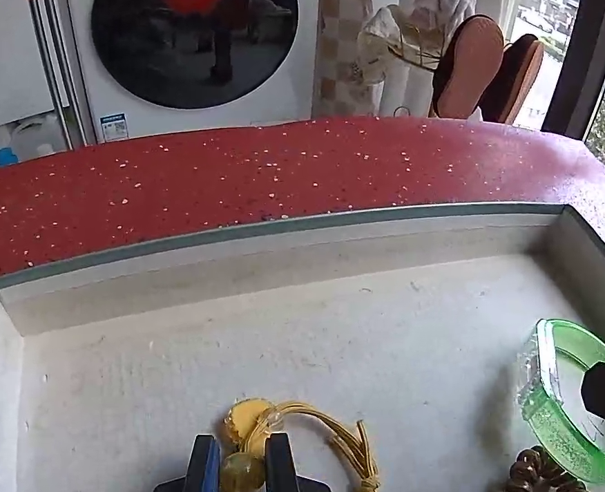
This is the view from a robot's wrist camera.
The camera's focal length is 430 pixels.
- the surface at (465, 266) depth from viewpoint: 20.6 centimeters
- the surface at (389, 171) depth from viewpoint: 27.1 centimeters
- the surface at (338, 259) depth from viewpoint: 18.3 centimeters
- the surface at (56, 130) depth from viewpoint: 95.2 centimeters
- the surface at (364, 329) depth from viewpoint: 17.0 centimeters
- the surface at (177, 244) depth from viewpoint: 15.5 centimeters
- measured depth of the surface at (52, 344): 14.9 centimeters
